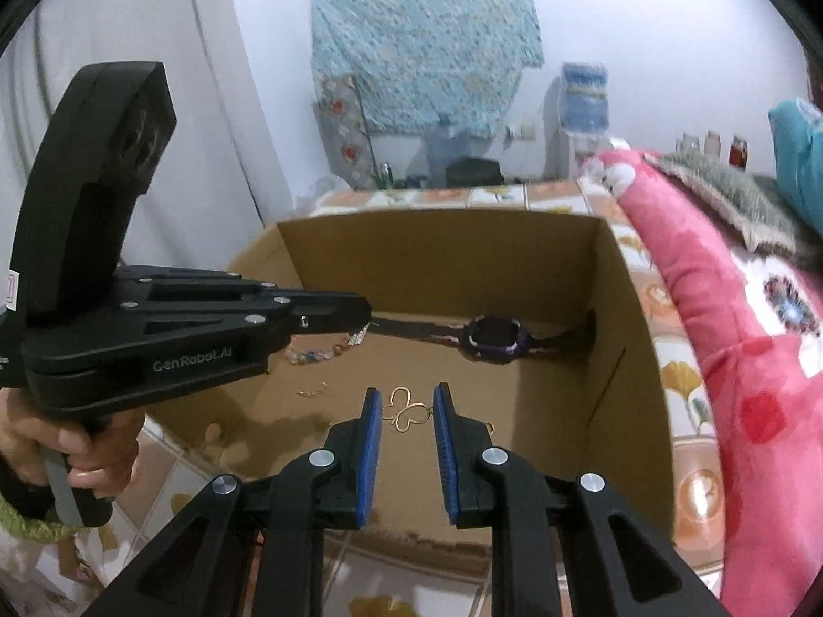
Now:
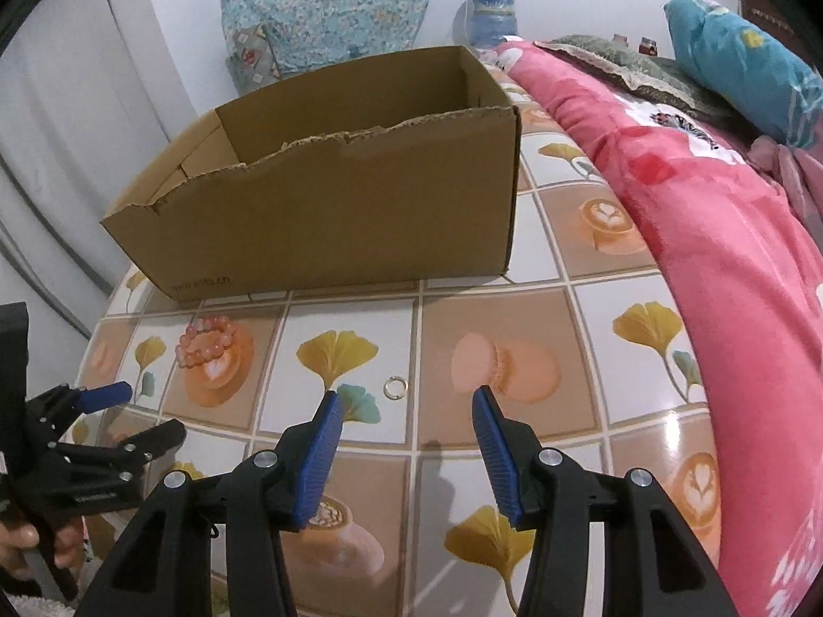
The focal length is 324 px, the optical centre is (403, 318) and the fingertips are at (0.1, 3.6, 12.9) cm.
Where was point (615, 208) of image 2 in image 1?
[713, 481]
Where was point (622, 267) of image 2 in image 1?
[691, 566]
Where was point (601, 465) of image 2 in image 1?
out of view
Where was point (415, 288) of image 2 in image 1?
[483, 573]
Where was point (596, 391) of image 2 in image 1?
out of view
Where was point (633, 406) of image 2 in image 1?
out of view
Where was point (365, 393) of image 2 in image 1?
out of view
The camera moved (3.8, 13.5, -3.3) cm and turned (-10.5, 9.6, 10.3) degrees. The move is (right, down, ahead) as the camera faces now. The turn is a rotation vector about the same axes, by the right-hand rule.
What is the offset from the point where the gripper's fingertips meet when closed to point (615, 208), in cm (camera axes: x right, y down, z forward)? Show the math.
In image 1: (713, 481)
Lens distortion: too large to triangulate
Estimated depth ≈ 20.4 cm
Right of the camera ≈ 16.7 cm
Down from the camera ≈ -8.7 cm
Offset = (right, down, depth) - fingertips = (16.7, -8.7, 20.4) - (0.1, 3.6, 12.9) = (16.6, -12.3, 7.5) cm
Would closing now pinch that exact spot? no
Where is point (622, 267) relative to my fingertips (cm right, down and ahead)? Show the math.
In image 1: (691, 566)
Lens distortion: too large to triangulate
Estimated depth ≈ 17.8 cm
Right of the camera ≈ 14.6 cm
Down from the camera ≈ -3.4 cm
Offset = (right, down, depth) - fingertips = (14.6, -3.4, 17.8) - (0.1, 3.6, 12.9) = (14.5, -7.0, 4.9) cm
Would closing now pinch that exact spot? no
